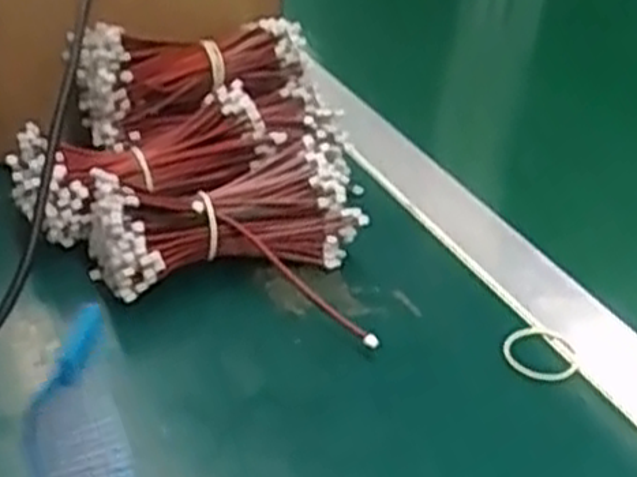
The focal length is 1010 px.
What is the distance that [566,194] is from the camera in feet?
5.173

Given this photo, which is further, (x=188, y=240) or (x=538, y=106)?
(x=538, y=106)

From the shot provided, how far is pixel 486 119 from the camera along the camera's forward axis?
141.9 cm

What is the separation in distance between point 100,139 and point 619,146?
1.186 meters

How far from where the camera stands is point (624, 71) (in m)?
1.489

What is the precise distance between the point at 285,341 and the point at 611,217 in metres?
1.275

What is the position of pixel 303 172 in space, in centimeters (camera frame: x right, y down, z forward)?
(-0.7, -3.2, 48.6)

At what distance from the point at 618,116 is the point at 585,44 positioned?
159mm

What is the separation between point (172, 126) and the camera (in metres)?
0.519

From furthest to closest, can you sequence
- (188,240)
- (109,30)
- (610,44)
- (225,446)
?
(610,44) → (109,30) → (188,240) → (225,446)

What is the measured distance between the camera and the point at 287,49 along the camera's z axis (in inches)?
21.86

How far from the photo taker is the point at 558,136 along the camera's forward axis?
1.502 m

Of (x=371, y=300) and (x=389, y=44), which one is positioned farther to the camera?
(x=389, y=44)

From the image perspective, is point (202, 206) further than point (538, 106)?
No

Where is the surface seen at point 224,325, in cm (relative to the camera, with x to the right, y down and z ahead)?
(-4.3, 4.0, 46.2)

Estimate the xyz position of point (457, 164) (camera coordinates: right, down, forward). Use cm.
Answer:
(19.4, -10.4, 144.2)

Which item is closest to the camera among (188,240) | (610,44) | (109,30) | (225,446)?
(225,446)

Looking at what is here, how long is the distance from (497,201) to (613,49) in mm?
263

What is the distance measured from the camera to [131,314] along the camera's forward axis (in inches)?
18.34

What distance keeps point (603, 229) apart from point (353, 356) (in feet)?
4.204

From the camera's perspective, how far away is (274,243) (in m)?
0.481

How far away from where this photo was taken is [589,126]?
1.513m

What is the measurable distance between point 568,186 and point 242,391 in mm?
1229
